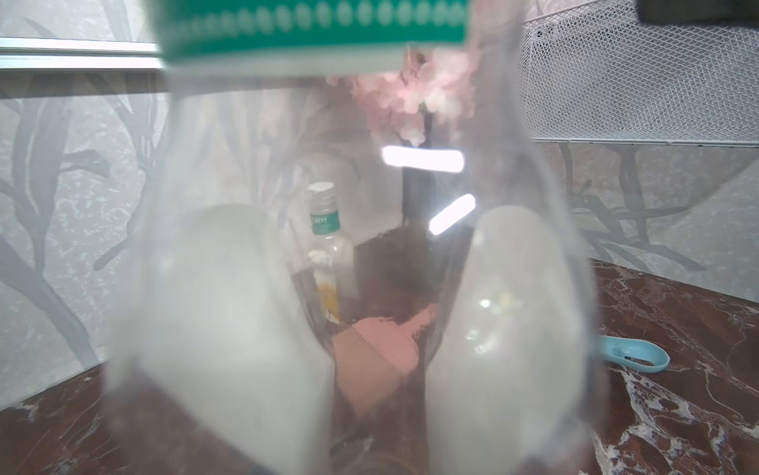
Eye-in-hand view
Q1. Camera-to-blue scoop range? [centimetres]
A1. 29.7 cm.

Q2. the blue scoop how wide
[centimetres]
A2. 3.3 cm.

